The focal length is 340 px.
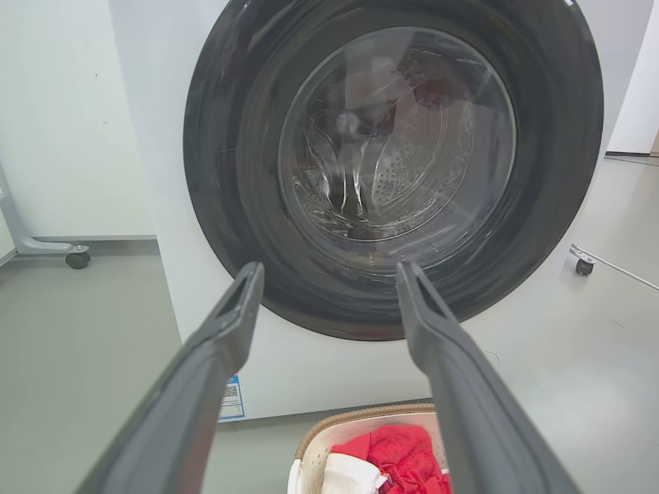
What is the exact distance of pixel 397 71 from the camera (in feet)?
1.244

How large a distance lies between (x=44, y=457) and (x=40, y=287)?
0.675 meters

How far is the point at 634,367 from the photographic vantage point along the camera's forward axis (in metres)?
0.792

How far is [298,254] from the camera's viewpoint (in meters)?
0.449

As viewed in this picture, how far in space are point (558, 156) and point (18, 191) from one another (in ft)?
5.102

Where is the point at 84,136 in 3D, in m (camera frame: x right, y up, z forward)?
(-0.795, 0.358, 1.076)

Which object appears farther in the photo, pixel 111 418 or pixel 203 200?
pixel 111 418

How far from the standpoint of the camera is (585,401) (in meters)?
0.694

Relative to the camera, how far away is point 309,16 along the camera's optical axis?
31.5cm

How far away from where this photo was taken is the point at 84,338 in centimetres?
82.0

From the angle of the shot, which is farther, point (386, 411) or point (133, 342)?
point (133, 342)

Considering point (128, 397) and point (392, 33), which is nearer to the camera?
point (392, 33)

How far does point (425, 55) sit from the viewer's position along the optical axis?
367 millimetres

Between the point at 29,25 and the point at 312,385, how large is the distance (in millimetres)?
1248

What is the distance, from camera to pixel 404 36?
345 mm

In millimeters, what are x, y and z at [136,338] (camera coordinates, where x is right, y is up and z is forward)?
(-483, -230, 819)

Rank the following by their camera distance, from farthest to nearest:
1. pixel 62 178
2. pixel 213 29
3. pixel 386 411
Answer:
pixel 62 178, pixel 386 411, pixel 213 29

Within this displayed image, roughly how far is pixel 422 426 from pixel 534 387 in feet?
1.305

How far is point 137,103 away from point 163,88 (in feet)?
0.116

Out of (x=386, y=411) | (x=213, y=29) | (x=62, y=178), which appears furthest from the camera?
(x=62, y=178)

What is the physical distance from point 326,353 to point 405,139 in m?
0.348

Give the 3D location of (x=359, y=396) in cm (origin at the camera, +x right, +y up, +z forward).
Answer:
(5.5, -27.2, 59.6)

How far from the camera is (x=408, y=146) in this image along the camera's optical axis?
1.476 ft
